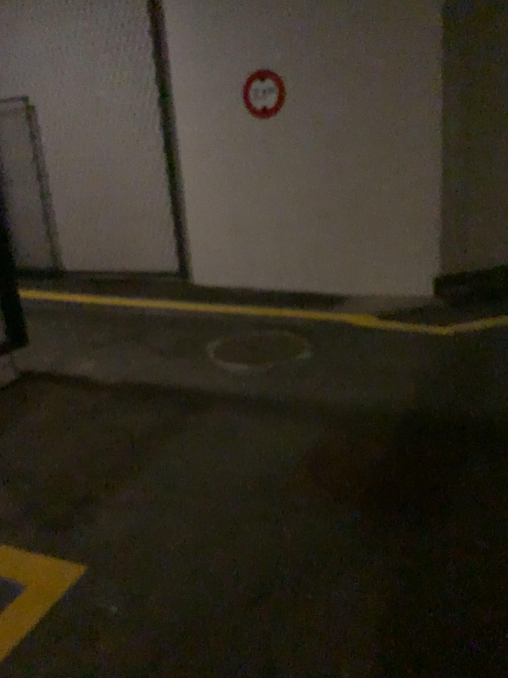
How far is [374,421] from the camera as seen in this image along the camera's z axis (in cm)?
328

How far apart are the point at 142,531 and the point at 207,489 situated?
381 mm

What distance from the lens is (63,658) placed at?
1896 mm

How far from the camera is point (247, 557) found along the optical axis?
7.50 ft

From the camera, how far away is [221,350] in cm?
446

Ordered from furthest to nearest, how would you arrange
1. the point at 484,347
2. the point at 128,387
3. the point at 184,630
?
the point at 484,347 → the point at 128,387 → the point at 184,630

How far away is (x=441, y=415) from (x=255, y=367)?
4.30ft

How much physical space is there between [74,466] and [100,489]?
285 mm

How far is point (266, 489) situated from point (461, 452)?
0.97 meters

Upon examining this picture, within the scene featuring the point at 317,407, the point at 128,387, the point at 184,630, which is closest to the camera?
the point at 184,630

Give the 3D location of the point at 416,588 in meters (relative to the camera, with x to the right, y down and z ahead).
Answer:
(0.55, 0.84, 2.08)

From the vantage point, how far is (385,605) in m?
2.01

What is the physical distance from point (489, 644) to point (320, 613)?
0.51 metres

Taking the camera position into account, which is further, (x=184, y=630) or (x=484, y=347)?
(x=484, y=347)

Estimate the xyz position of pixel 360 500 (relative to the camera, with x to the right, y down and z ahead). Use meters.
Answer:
(0.45, 0.68, 2.60)

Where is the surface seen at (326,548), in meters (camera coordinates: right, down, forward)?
(0.27, 0.79, 2.30)

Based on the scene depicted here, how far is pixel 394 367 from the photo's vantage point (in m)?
3.98

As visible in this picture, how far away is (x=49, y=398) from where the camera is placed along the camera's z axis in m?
3.82

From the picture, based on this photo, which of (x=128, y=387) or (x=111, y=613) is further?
(x=128, y=387)

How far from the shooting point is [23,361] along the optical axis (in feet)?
14.6

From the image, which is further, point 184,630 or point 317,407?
point 317,407

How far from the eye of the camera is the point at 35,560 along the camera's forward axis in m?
2.35

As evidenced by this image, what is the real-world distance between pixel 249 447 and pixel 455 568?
1.22 meters
